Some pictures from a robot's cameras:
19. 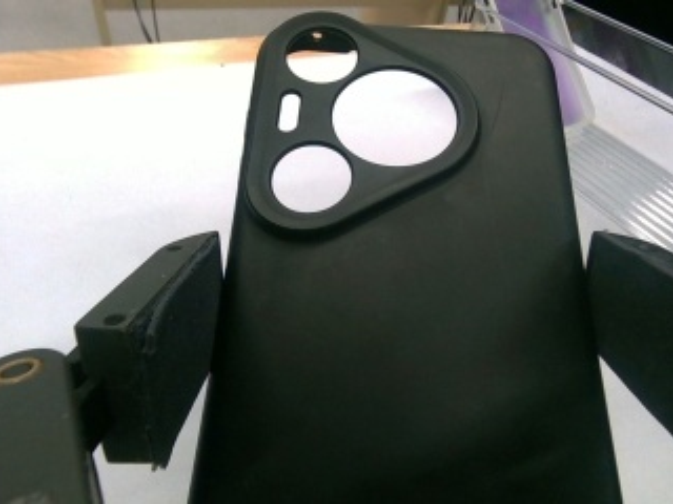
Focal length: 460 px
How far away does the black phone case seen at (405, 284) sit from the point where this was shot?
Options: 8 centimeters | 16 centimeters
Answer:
8 centimeters
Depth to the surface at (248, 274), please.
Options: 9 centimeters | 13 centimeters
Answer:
9 centimeters
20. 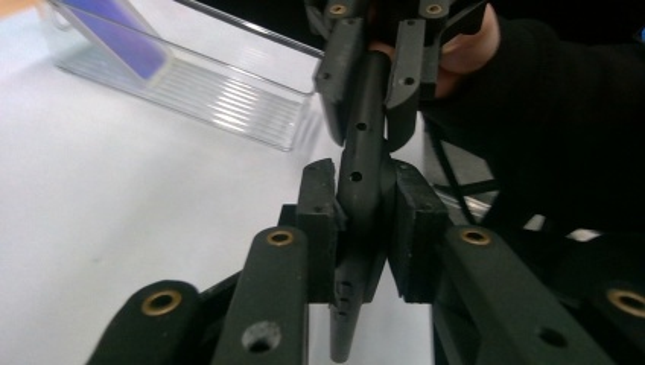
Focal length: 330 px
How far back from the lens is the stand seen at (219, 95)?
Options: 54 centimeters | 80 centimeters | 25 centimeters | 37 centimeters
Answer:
37 centimeters
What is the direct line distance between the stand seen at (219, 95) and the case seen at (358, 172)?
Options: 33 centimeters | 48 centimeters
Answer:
33 centimeters
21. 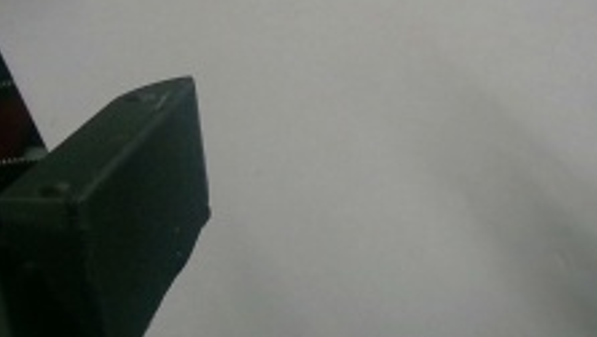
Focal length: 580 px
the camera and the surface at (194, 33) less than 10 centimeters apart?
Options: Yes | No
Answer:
No
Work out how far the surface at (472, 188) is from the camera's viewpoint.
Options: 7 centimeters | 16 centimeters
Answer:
16 centimeters
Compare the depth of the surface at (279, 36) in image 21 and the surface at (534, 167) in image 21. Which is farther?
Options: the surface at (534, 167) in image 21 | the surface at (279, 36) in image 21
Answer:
the surface at (279, 36) in image 21
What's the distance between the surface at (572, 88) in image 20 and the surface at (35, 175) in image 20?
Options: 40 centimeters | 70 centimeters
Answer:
40 centimeters
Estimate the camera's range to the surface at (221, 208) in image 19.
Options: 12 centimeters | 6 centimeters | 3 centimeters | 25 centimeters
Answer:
25 centimeters
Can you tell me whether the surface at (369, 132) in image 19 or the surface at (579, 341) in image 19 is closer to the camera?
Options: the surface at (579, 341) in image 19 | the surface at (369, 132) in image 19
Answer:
the surface at (579, 341) in image 19
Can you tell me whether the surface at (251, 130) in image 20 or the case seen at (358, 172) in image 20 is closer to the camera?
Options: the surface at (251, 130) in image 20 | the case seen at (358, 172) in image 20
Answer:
the case seen at (358, 172) in image 20
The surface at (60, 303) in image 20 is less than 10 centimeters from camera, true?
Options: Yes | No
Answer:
No
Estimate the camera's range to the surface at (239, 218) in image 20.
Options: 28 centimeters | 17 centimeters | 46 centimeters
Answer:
28 centimeters
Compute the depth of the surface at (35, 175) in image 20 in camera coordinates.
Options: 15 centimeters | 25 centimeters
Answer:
25 centimeters
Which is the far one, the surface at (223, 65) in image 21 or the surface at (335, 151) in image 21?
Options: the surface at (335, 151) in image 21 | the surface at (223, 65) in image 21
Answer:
the surface at (223, 65) in image 21
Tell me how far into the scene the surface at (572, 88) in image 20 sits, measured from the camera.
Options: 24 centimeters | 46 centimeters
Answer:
24 centimeters
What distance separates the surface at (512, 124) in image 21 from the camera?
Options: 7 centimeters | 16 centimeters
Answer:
16 centimeters
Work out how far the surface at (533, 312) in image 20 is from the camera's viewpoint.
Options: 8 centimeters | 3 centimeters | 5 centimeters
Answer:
5 centimeters
